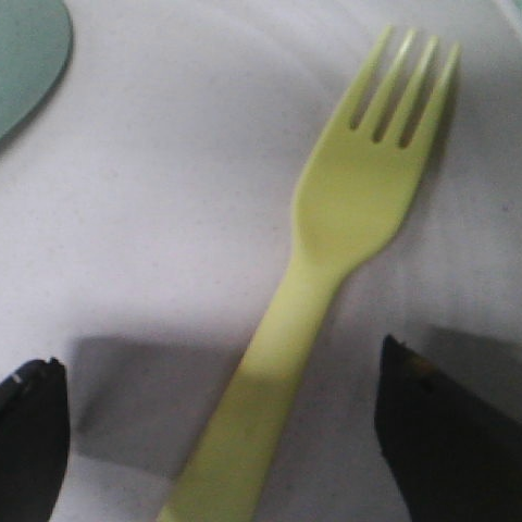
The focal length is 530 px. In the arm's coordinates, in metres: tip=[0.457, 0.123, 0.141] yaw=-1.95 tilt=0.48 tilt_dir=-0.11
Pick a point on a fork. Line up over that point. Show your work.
Fork: at (360, 176)
Spot straight below the gripper: (228, 387)
Gap right in the image ≈ 0.032 m
Gap up in the image ≈ 0.048 m
Image right, in the arm's axes = (cos(yaw), sin(yaw)) = (cos(-1.95), sin(-1.95)) = (-0.370, -0.929)
Image up, in the arm's axes = (-sin(yaw), cos(yaw)) = (0.929, -0.370)
Move = gap right · image right + gap up · image up = 0.032 · (-0.370, -0.929) + 0.048 · (0.929, -0.370) = (0.033, -0.047) m
Target = tip + move = (0.457, 0.123) + (0.033, -0.047) = (0.490, 0.076) m
Length of the move = √(0.033² + (-0.047)²) = 0.057 m
Lined up before moving (within 0.02 m)? 0.057 ≥ 0.02, so no
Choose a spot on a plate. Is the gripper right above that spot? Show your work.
Plate: at (116, 245)
Spot straight below the gripper: (228, 387)
Gap right in the image ≈ -0.029 m
Gap up in the image ≈ 0.036 m
Image right, in the arm's axes = (cos(yaw), sin(yaw)) = (cos(-1.95), sin(-1.95)) = (-0.370, -0.929)
Image up, in the arm's axes = (-sin(yaw), cos(yaw)) = (0.929, -0.370)
Move = gap right · image right + gap up · image up = -0.029 · (-0.370, -0.929) + 0.036 · (0.929, -0.370) = (0.044, 0.014) m
Target = tip + move = (0.457, 0.123) + (0.044, 0.014) = (0.501, 0.137) m
Length of the move = √(0.044² + 0.014²) = 0.046 m
Lined up (within 0.02 m)? 0.046 ≥ 0.02, so no
